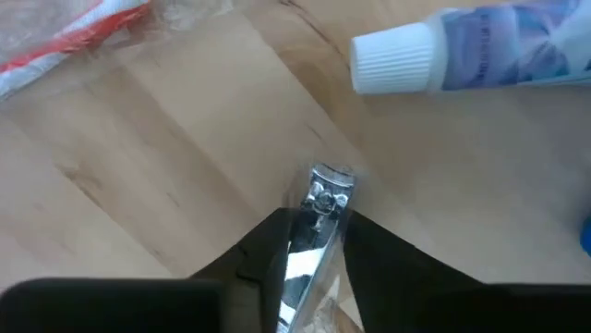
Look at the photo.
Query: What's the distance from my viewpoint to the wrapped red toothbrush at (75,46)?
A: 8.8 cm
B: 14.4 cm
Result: A
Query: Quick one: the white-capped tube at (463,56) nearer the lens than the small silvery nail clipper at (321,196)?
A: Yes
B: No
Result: A
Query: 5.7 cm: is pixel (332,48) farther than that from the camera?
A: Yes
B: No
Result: A
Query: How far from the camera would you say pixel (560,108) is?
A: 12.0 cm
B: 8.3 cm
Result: B
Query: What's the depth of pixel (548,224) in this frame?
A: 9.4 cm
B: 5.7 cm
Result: A
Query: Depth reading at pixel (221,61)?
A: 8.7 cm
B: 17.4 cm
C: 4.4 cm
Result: A
